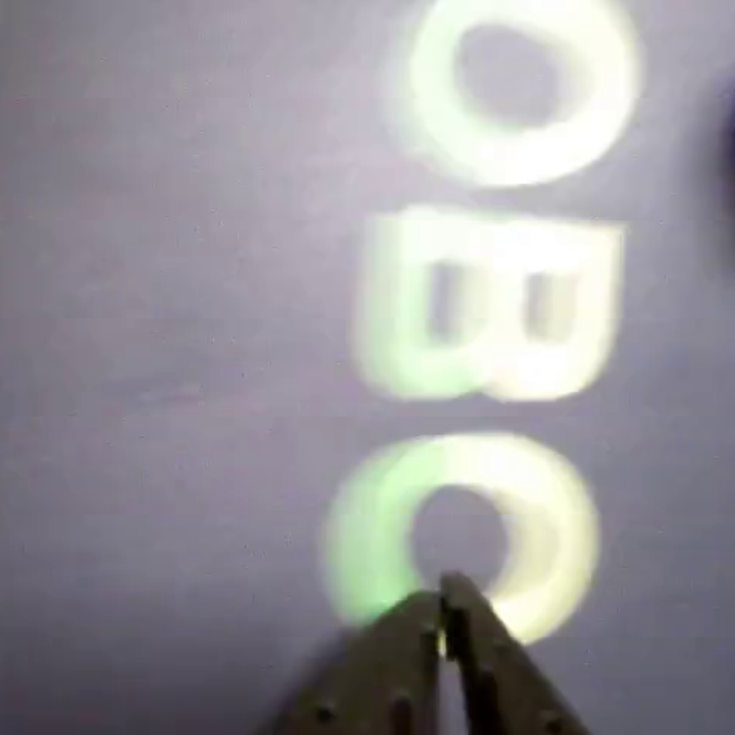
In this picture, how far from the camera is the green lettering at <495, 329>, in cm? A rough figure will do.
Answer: about 12 cm
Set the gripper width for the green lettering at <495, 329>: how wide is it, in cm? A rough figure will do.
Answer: about 4 cm
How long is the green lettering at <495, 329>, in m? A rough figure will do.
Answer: about 0.06 m
